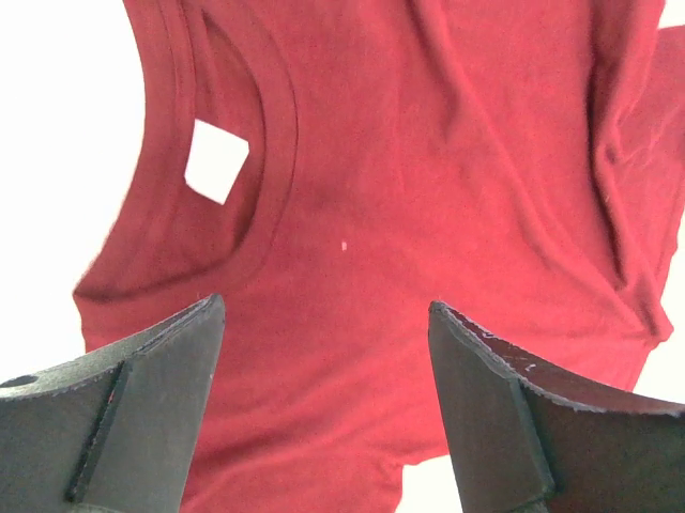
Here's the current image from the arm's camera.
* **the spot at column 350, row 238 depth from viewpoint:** 0.277 m
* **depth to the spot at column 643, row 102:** 0.385 m
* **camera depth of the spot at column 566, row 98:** 0.338 m
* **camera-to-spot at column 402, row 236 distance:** 0.297 m
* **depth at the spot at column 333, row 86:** 0.242 m
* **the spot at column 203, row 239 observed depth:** 0.233 m
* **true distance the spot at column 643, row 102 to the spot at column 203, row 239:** 0.411 m
